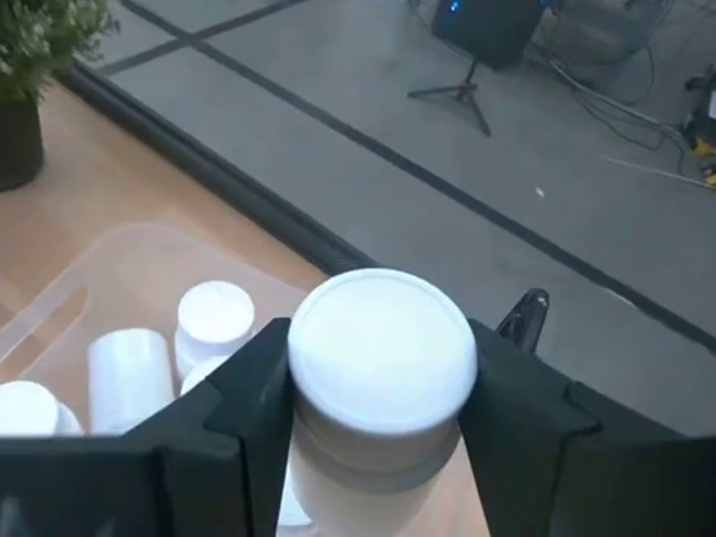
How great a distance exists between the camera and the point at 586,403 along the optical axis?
6.9 cm

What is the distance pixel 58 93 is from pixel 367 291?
16.99 inches

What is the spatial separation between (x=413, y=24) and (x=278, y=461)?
2986 mm

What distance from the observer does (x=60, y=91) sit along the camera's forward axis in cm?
40.5

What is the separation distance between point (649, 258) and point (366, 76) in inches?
55.02

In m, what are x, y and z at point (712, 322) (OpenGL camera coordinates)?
(1.182, -0.183, -1.707)

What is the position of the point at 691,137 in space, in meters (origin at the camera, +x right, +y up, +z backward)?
(1.624, 0.639, -2.486)

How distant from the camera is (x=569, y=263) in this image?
174.3 cm

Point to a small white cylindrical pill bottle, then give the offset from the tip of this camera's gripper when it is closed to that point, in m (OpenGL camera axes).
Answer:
(381, 372), offset (0.002, -0.001, 0.019)

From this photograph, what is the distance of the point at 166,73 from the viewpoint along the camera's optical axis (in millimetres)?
1973

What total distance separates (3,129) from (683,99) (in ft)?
10.915

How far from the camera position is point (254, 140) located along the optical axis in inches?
71.52

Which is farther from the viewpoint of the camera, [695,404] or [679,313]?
[679,313]

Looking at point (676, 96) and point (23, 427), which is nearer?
point (23, 427)

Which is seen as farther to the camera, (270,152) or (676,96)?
(676,96)

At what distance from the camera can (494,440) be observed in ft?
0.262

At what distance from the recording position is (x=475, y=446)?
8.8cm

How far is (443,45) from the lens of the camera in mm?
2610
